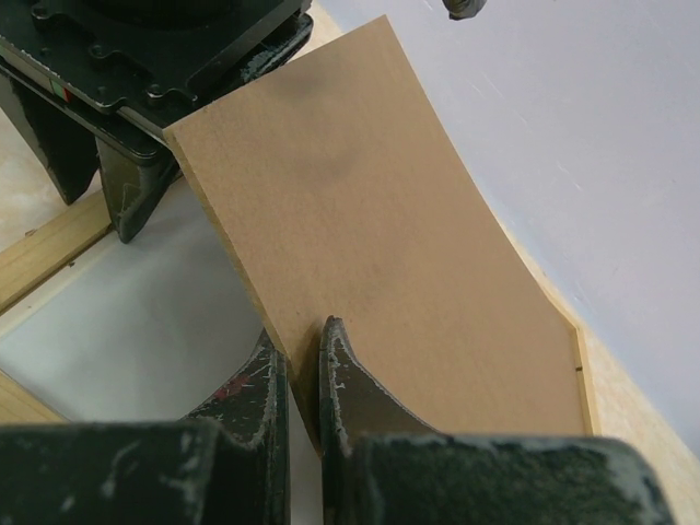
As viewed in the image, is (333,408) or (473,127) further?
(473,127)

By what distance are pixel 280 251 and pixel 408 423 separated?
0.077 meters

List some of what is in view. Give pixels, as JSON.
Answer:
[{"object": "brown board", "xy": [373, 219]}]

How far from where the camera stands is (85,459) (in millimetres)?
31

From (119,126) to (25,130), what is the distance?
56 millimetres

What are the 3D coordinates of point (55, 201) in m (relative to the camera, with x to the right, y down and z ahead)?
(-0.134, -0.028, 0.206)

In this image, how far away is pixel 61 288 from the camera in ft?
0.607

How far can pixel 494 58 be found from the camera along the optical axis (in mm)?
549

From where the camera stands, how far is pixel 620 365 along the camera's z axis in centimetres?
61.7

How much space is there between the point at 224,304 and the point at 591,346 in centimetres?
50.1

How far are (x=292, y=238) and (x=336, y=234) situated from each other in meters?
0.034

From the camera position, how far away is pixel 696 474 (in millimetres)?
588

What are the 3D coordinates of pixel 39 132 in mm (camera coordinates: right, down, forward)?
(-114, -48, 166)

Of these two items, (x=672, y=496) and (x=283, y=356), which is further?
(x=672, y=496)

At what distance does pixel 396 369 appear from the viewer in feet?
0.629

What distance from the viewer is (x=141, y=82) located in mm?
134

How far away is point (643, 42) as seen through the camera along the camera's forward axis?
494 millimetres

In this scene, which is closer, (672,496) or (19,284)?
(19,284)
